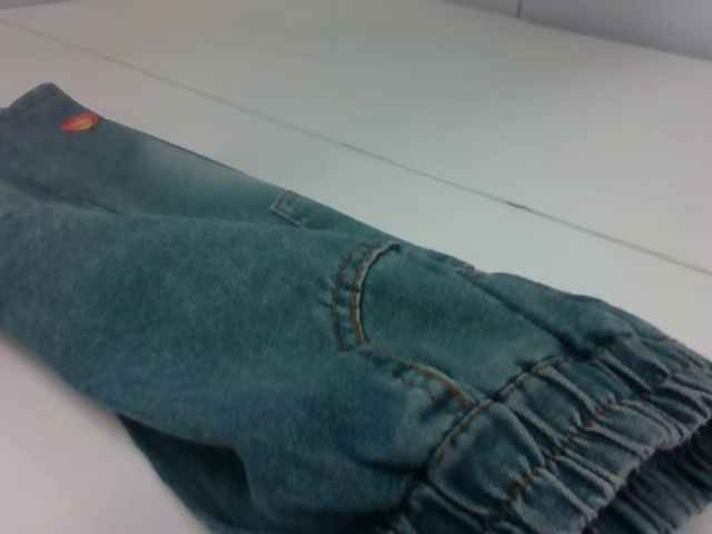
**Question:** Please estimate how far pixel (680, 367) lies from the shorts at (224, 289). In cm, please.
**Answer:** Around 18.7 cm, point to point.

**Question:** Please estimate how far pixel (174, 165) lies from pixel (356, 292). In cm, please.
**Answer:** Around 17.9 cm, point to point.

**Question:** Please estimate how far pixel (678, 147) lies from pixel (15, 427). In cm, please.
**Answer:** Around 50.4 cm, point to point.

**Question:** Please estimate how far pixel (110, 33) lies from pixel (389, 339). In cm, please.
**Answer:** Around 60.2 cm, point to point.

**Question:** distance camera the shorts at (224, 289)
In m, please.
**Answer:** Close to 0.297 m.

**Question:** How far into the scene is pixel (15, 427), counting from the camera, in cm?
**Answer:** 27.0 cm, roughly.

